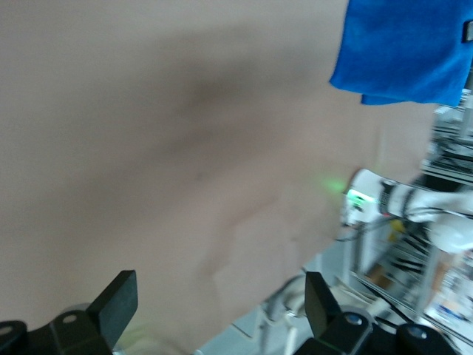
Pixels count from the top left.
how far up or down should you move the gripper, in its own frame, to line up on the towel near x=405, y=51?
up by 8.4 in
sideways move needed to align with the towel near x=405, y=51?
right by 9.1 in
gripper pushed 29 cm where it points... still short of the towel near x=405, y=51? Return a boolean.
false
